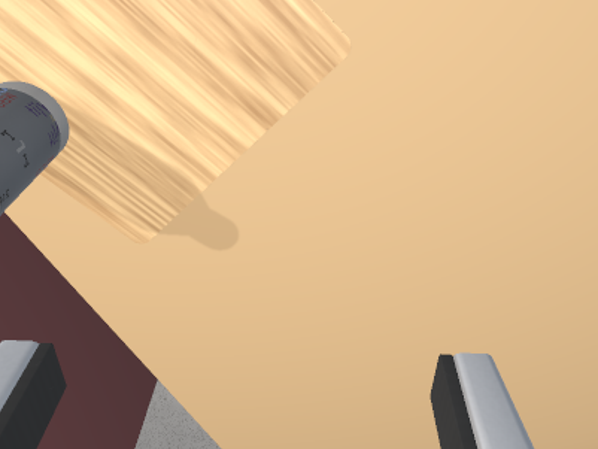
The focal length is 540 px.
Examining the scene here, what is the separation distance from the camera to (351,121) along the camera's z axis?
37.9 centimetres

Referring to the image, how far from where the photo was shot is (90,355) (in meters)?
0.97

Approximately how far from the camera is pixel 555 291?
458 millimetres

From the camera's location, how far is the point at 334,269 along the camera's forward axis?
1.487 feet

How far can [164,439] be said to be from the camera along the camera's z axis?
5.958 feet

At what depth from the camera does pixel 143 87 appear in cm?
37.1

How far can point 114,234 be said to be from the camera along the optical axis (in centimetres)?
44.2

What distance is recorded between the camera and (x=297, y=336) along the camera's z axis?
1.633 ft
